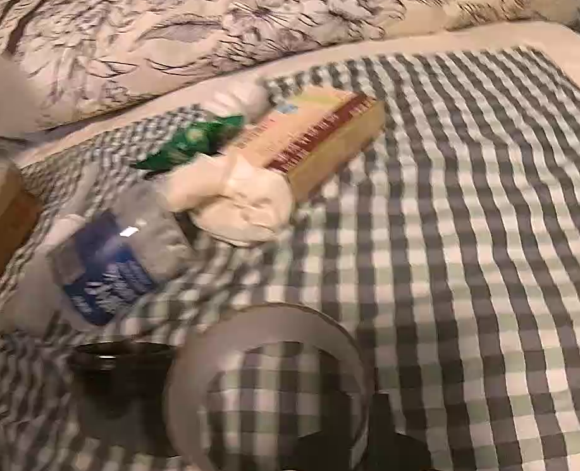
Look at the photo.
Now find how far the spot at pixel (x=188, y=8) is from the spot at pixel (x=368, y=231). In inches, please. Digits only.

17.4

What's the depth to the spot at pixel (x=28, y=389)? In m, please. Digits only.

0.216

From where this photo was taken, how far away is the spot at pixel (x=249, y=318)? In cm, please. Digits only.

18.0

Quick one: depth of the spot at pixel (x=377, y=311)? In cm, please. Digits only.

18.4

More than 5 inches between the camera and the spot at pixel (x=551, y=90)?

yes

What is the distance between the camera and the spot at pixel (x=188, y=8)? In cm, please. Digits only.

46.4

